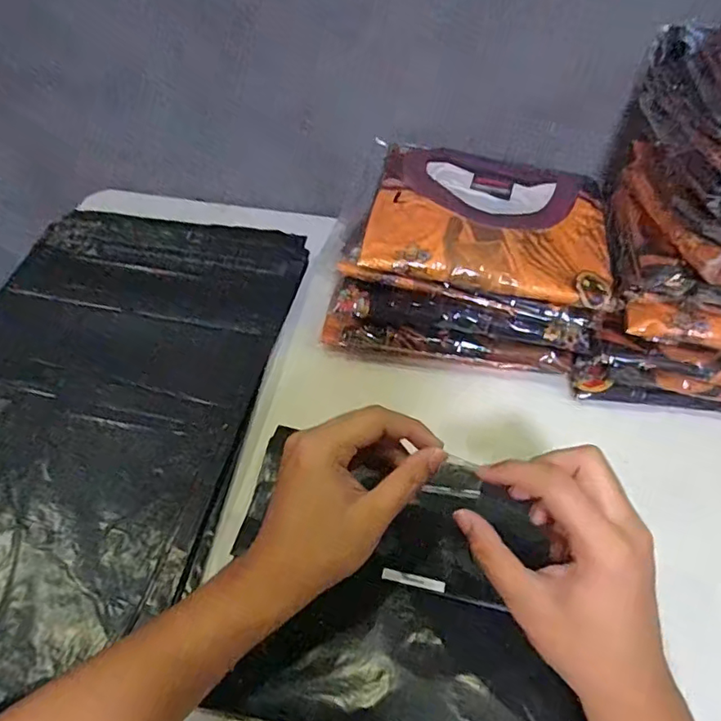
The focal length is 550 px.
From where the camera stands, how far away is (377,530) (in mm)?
334

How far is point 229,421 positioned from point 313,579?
20.2 centimetres

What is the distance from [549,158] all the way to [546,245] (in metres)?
0.160

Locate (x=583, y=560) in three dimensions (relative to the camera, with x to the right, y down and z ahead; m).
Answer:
(0.120, 0.108, 0.295)

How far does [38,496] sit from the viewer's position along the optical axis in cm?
43.6

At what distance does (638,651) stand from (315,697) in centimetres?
19.6

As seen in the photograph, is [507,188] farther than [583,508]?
Yes

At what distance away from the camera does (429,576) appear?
1.298 ft

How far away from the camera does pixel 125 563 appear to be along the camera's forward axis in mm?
406

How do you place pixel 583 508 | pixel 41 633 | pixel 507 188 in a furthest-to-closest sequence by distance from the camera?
1. pixel 507 188
2. pixel 41 633
3. pixel 583 508

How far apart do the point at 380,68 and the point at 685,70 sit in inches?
11.67

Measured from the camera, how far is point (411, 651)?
14.37 inches

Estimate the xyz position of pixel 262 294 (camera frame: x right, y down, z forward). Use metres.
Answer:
(-0.105, -0.071, 0.589)

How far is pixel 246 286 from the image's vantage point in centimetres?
58.9

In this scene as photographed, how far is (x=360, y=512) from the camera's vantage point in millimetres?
329

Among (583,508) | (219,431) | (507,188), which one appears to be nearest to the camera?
(583,508)

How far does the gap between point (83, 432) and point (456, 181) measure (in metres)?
0.417

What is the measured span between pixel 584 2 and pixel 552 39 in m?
0.039

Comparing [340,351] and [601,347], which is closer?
[601,347]

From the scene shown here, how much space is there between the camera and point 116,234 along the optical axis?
2.093 ft

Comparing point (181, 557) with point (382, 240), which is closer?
point (181, 557)

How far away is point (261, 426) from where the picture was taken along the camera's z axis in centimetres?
50.2

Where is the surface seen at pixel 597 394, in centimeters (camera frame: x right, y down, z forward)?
(22.1, 3.2, 51.2)
